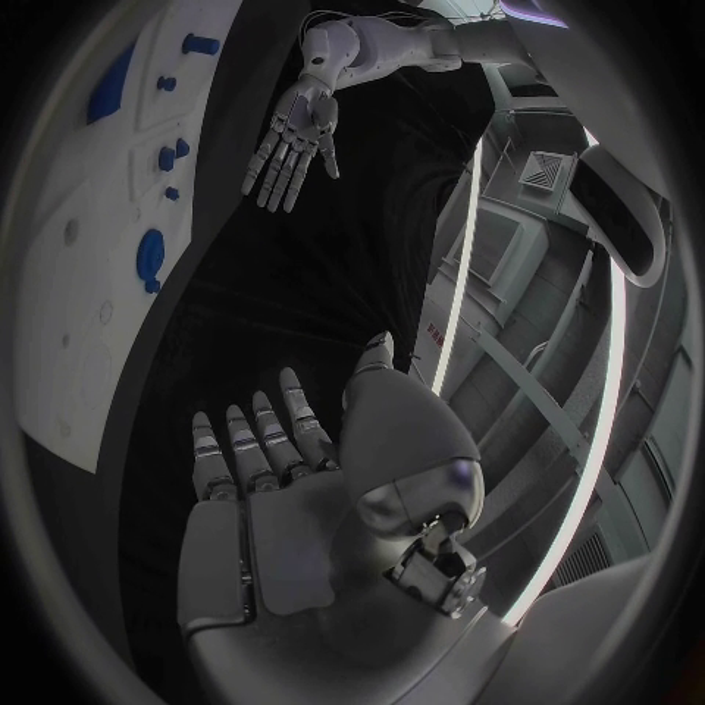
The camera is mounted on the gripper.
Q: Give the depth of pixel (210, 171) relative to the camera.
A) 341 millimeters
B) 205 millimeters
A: A
